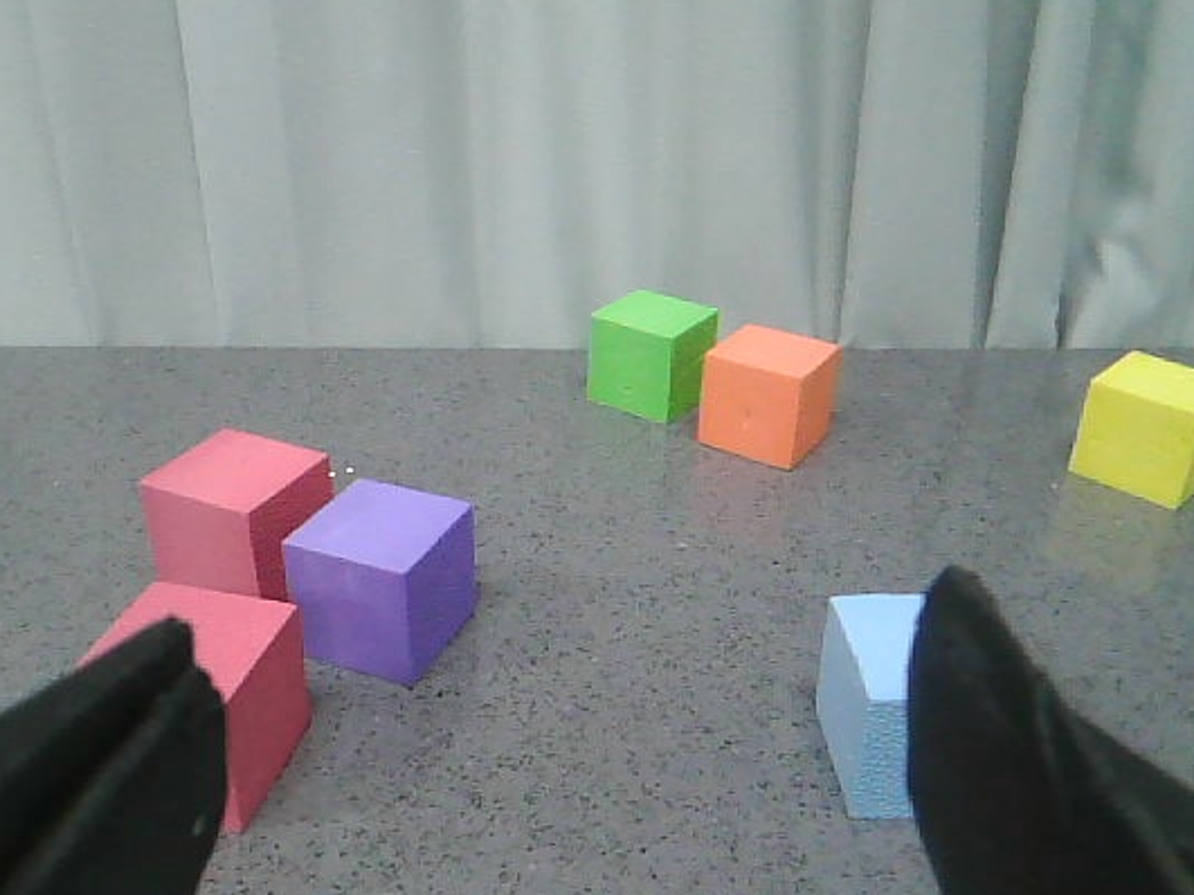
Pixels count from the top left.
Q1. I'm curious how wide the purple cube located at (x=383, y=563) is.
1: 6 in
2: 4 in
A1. 2

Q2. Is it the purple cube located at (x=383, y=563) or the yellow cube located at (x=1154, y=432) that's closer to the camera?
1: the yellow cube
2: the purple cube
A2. 2

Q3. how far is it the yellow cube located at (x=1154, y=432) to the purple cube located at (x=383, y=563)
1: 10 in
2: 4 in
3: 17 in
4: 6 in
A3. 3

